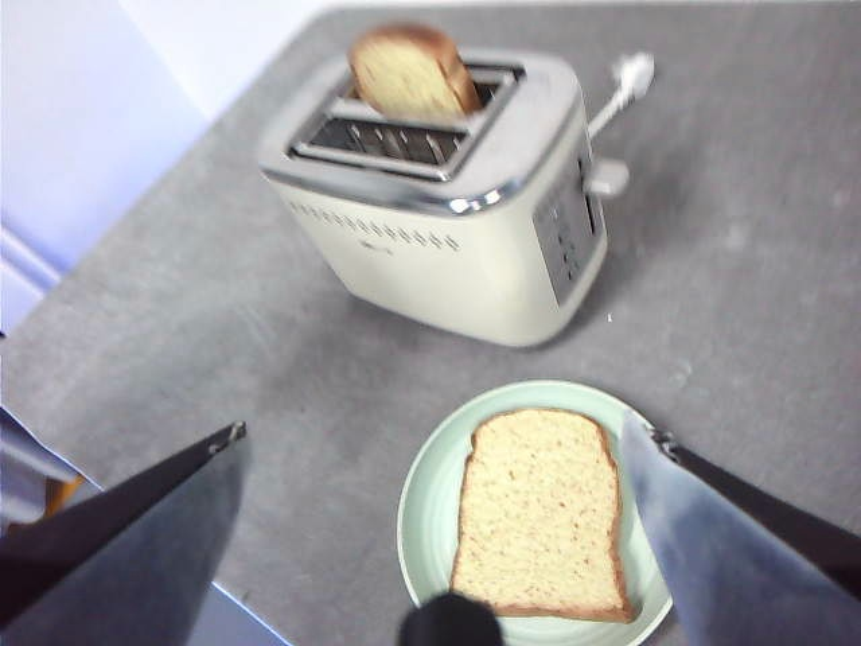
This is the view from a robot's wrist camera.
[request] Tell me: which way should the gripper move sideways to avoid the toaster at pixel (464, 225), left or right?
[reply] Left.
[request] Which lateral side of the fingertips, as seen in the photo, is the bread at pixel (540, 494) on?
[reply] Right.
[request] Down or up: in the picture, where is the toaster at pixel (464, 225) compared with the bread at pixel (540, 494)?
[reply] Up.
